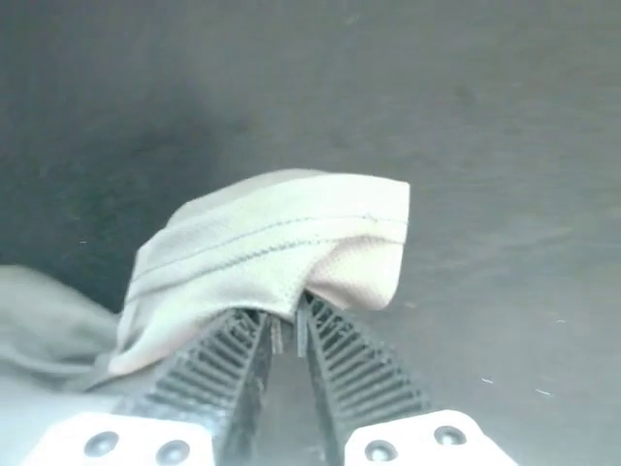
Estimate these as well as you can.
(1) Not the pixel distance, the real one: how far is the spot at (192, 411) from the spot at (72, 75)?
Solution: Roughly 8.8 in.
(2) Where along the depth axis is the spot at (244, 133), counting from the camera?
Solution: Roughly 9.5 in.
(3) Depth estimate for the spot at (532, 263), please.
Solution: Roughly 9.8 in.
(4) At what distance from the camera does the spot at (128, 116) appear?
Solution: Roughly 9.4 in.
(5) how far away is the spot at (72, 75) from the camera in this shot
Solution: Roughly 9.4 in.
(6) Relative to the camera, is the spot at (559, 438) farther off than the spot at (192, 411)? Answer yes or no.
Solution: Yes.
